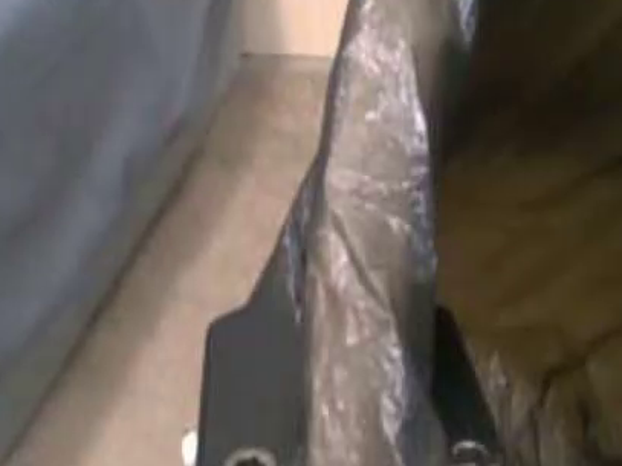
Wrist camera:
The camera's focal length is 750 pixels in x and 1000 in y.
farther from camera: the spot at x=271, y=211 or the spot at x=25, y=17? Tell me briefly. Answer: It's the spot at x=271, y=211.
Camera distance of the spot at x=77, y=278? Tell me briefly. Answer: The camera is 63.2 cm from the spot at x=77, y=278.
how far behind the spot at x=236, y=378, depth-wise, is the spot at x=226, y=23? Tell me briefly. Answer: 82.4 cm more distance.
What is the distance between the spot at x=77, y=278 and the spot at x=236, y=378, measured point to point? Tell me briefly. Answer: Around 54.4 cm, point to point.
depth from camera for the spot at x=116, y=69
Tell me briefly. Answer: The depth is 67.3 cm.
If I'm looking through this camera, how far away is the spot at x=68, y=384? Tell me briefly. Answer: It's about 71.9 cm away.
